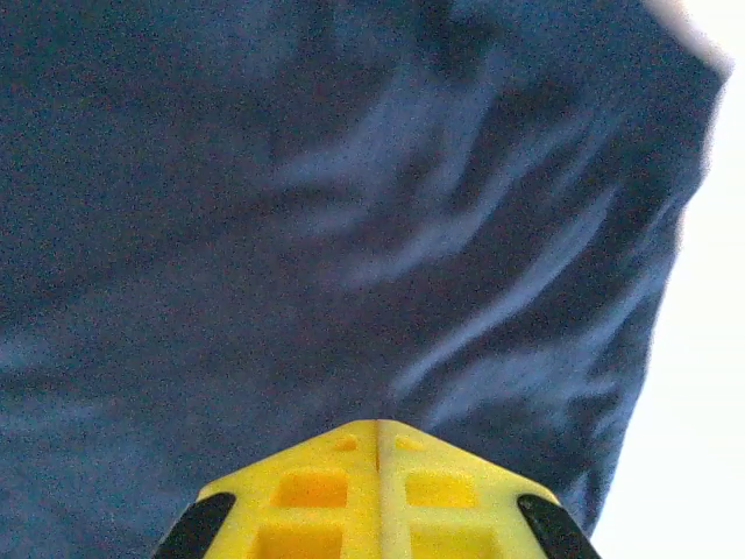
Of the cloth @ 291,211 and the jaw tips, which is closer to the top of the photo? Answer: the cloth @ 291,211
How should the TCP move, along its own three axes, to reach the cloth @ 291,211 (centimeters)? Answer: left 3.2 cm / up 1.8 cm / forward 9.6 cm
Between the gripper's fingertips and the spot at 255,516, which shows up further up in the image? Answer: the gripper's fingertips
